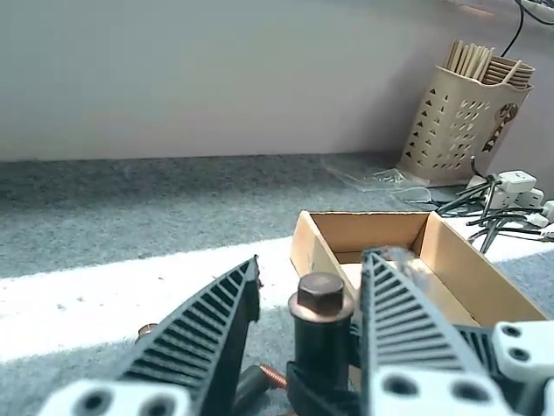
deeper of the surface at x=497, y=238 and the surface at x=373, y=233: The surface at x=497, y=238
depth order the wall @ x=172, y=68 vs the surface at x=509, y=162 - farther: The surface at x=509, y=162
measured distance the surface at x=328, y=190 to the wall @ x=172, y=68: 23.5 centimeters
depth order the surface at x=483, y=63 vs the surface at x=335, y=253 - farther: The surface at x=483, y=63
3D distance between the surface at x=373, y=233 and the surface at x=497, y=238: 21.1 centimeters
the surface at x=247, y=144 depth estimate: 53.4 centimeters
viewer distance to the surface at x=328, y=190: 51.0 centimeters
